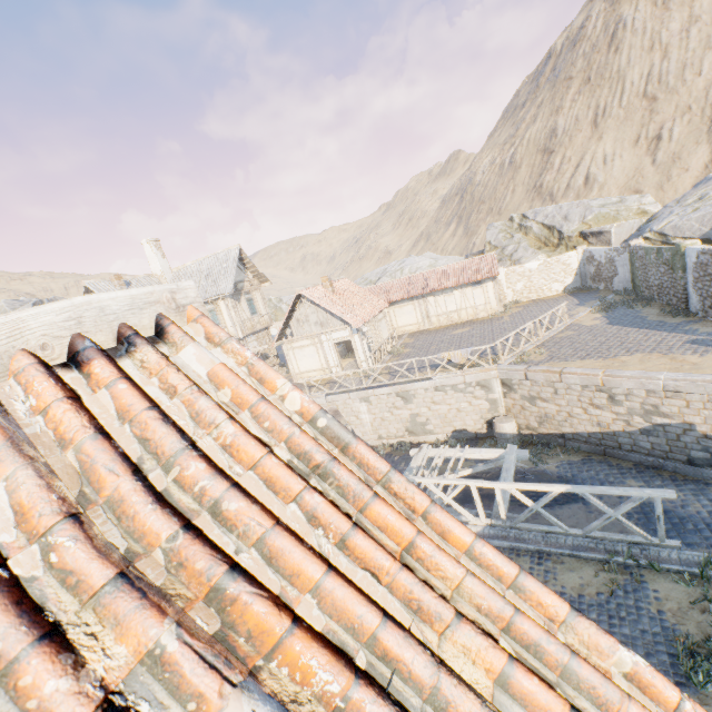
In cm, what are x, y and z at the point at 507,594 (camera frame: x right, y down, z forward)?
(60, 94, 140)

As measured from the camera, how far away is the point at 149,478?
3.92 feet

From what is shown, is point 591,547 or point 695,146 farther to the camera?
point 695,146

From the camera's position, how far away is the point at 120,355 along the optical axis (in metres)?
1.54

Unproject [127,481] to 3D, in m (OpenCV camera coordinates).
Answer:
(-0.71, 0.39, 1.11)

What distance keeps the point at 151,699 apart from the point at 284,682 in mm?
313

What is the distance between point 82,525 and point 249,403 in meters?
0.71

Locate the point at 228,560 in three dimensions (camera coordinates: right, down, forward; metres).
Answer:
(-0.39, 0.62, 1.08)

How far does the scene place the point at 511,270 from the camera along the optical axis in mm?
29297

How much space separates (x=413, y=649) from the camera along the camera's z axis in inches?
42.4

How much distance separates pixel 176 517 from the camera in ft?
3.61

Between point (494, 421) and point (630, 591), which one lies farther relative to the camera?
point (494, 421)

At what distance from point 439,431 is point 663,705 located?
17.4 meters

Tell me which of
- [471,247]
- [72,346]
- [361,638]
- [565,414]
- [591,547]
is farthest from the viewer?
[471,247]

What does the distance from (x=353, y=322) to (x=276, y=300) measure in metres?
36.8

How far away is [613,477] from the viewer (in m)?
12.5

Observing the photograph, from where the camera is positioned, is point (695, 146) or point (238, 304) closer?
point (238, 304)

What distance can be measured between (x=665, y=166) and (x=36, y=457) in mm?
56941

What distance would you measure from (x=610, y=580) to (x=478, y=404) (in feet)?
38.2

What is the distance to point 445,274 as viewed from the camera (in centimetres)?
2931

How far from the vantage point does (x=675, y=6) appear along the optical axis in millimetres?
50312

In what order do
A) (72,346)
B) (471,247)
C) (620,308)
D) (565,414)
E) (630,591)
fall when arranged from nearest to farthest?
(72,346)
(630,591)
(565,414)
(620,308)
(471,247)

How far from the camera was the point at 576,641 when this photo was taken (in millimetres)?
1364
